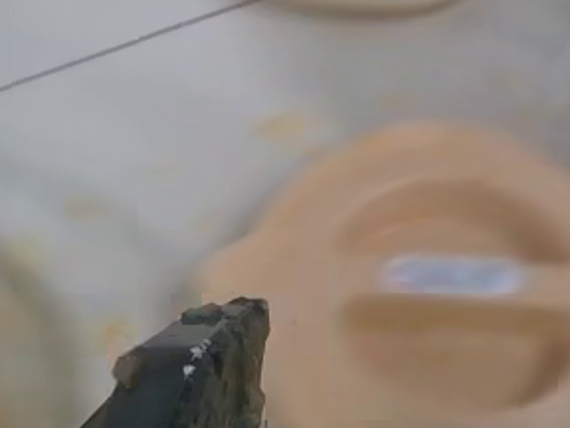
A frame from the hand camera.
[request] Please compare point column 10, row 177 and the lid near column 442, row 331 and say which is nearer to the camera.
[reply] It's the lid near column 442, row 331.
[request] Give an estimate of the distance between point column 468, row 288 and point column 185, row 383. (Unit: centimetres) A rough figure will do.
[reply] 15 centimetres or so.
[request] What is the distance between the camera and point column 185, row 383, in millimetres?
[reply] The depth is 73 millimetres.
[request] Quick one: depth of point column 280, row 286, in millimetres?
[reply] It's about 214 millimetres away.
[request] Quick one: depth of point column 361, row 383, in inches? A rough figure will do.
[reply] 8 inches, roughly.
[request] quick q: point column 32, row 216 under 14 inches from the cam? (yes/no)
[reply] yes
